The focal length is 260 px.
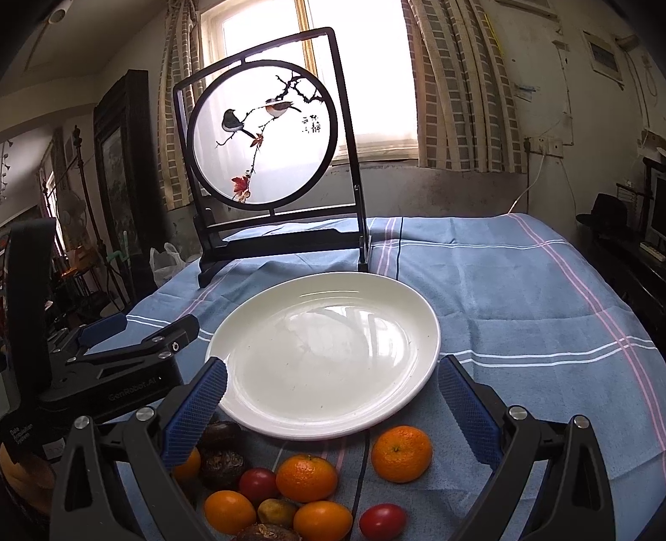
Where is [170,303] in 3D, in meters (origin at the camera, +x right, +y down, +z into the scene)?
(-0.321, 0.060, 0.445)

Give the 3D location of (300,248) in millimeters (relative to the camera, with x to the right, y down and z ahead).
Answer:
(-62, -43, 504)

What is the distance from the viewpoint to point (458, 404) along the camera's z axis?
0.280 ft

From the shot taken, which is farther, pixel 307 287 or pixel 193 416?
pixel 307 287

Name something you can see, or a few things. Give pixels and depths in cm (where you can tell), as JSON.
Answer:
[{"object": "round bird painting", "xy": [268, 156], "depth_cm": 44.1}, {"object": "empty white plate", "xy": [327, 357], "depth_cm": 27.3}, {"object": "thin black cable", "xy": [362, 471]}]

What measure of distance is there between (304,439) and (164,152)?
1.321m

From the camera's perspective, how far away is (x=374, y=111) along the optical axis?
0.988 m

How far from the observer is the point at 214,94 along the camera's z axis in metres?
0.383

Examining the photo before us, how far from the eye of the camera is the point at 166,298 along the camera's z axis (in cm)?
46.2

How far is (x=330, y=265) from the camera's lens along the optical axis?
1.627ft

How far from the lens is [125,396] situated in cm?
8.6

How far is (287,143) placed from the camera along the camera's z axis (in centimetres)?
42.8

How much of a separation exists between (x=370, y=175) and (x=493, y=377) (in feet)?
3.329

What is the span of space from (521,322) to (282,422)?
0.978 feet

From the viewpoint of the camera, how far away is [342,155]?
3.468 ft

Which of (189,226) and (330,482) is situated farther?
(189,226)

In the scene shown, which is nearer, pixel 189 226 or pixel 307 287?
pixel 307 287

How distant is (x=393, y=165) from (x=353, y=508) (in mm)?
1124
